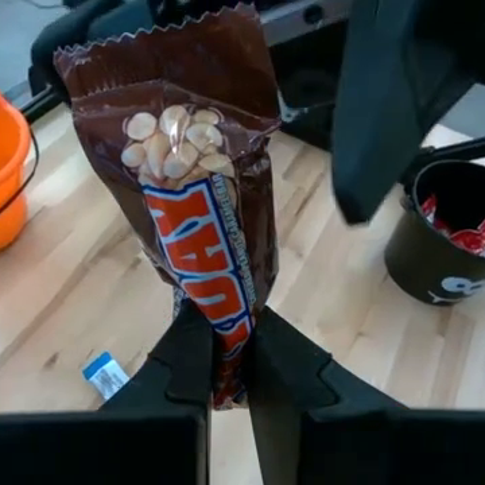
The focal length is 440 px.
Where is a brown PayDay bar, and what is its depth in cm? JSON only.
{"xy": [171, 86], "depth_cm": 7.3}
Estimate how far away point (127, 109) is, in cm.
7.4
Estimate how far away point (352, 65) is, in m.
0.089
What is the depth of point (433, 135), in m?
0.709
